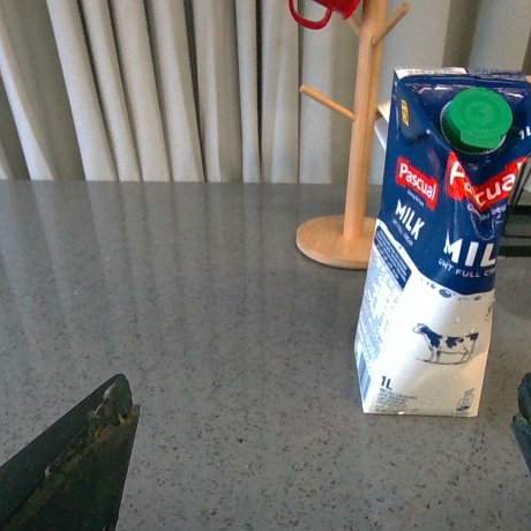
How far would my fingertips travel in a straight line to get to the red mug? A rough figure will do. Looks like 418 mm.
